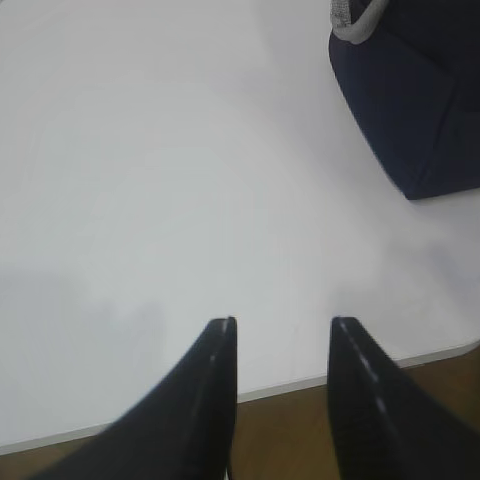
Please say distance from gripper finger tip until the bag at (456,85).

Something like 26.5 centimetres.

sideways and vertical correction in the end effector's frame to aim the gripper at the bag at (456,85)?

Go 11.6 centimetres to the right and 4.4 centimetres up.

